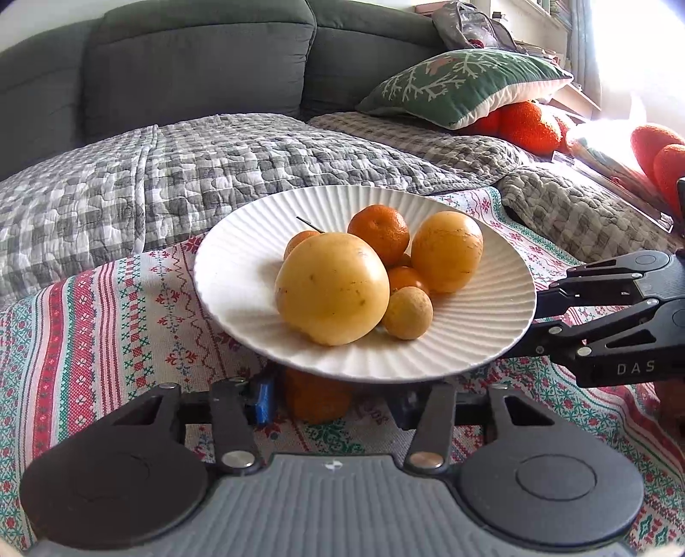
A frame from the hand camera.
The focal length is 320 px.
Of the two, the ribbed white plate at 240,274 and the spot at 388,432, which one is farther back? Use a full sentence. Between the spot at 388,432 and the ribbed white plate at 240,274, the one that lies farther from the camera is the ribbed white plate at 240,274.
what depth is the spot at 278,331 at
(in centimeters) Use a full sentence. The spot at 278,331 has a depth from the camera of 14.2 centimeters.
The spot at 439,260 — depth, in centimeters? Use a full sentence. Measured from the camera, the spot at 439,260 is 17.3 centimeters away.
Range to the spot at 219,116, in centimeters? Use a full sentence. From the viewpoint of this photo, the spot at 219,116 is 57.2 centimeters away.
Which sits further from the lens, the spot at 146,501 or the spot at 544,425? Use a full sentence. Comparing the spot at 544,425 with the spot at 146,501, the object at greater depth is the spot at 544,425.
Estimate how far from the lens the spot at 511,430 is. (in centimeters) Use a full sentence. From where the picture was taken, the spot at 511,430 is about 6.7 centimeters away.
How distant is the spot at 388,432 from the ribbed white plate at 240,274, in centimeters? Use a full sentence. The distance separating the ribbed white plate at 240,274 and the spot at 388,432 is roughly 11.9 centimeters.
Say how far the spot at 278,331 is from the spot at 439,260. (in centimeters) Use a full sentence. The Euclidean distance from the spot at 278,331 to the spot at 439,260 measures 9.7 centimeters.
